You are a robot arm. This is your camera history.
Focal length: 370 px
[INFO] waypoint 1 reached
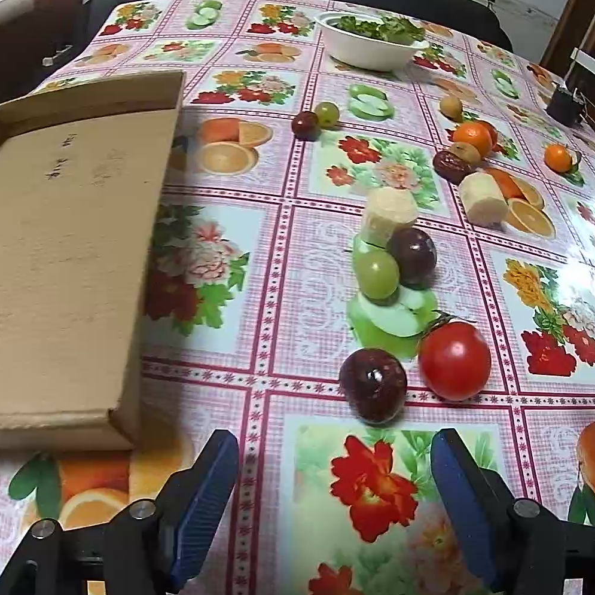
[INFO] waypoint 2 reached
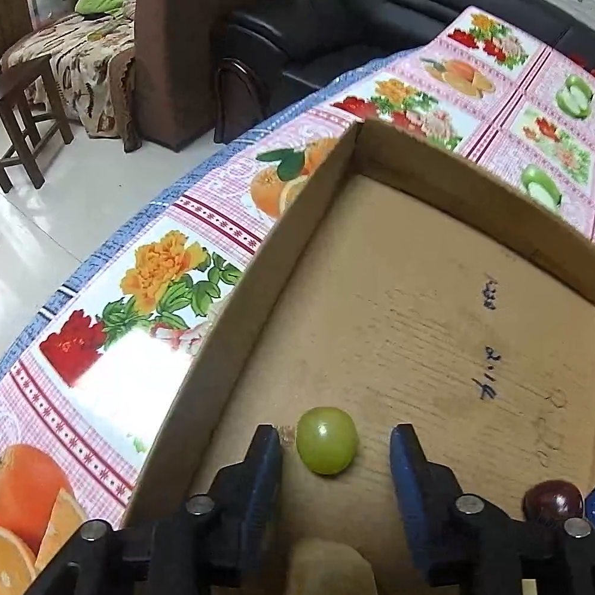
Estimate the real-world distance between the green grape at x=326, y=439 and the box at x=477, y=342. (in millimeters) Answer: 94 mm
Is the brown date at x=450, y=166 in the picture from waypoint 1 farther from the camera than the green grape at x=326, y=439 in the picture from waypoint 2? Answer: yes
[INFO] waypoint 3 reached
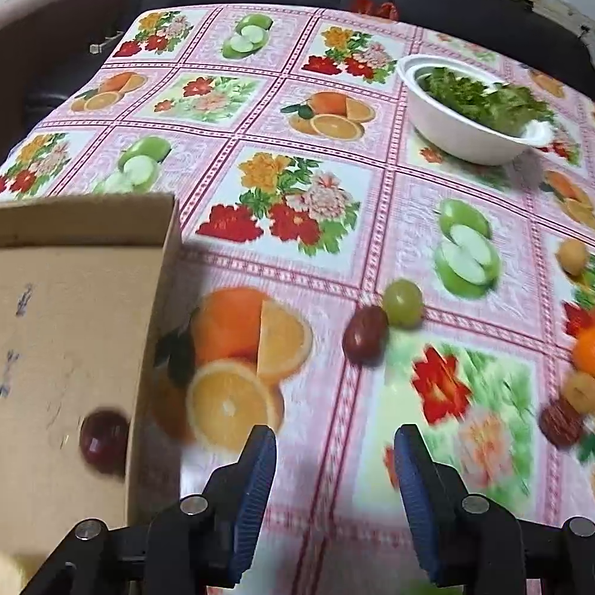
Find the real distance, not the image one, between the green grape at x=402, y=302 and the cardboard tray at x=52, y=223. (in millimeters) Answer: 212 mm
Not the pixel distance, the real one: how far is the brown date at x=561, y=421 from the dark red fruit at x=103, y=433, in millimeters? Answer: 216 mm
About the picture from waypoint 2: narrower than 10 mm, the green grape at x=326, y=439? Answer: no
